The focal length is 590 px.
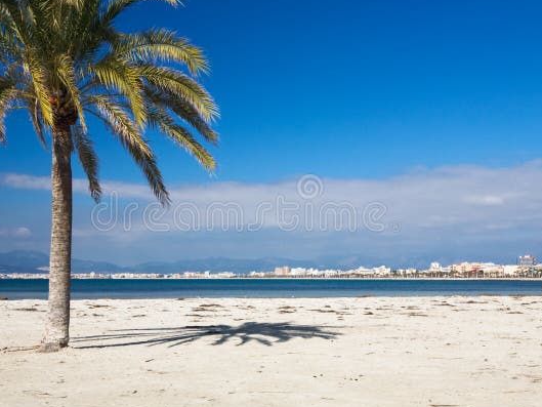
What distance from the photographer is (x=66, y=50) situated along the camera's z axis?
13.3 meters

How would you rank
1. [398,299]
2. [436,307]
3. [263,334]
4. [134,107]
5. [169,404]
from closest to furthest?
1. [169,404]
2. [134,107]
3. [263,334]
4. [436,307]
5. [398,299]

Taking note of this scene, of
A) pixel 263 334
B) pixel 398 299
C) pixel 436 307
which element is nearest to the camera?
pixel 263 334

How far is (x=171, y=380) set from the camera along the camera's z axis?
10022 millimetres

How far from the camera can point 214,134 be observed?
1527 centimetres

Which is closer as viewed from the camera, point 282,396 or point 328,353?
point 282,396

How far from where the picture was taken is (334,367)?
1137cm

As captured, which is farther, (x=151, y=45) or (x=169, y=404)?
(x=151, y=45)

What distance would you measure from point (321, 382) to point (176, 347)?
5.73 m

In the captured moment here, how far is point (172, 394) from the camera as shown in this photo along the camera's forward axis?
29.2 feet

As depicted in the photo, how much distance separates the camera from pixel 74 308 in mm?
30955

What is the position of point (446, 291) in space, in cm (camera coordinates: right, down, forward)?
(2316, 1168, 7947)

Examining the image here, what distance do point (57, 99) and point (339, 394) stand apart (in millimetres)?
8908

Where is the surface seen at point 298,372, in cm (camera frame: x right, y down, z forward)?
(50, 308, 1082)

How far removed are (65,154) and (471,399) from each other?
1007 centimetres

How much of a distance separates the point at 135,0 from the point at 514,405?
1125 cm

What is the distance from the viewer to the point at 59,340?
13599 millimetres

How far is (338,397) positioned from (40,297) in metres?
53.5

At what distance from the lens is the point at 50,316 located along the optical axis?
13565 millimetres

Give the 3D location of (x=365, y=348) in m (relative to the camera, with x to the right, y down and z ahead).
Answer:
(2.26, 3.48, 14.35)

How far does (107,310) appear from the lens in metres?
29.0

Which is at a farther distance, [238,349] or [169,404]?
[238,349]

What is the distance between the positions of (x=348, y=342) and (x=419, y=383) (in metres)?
5.79
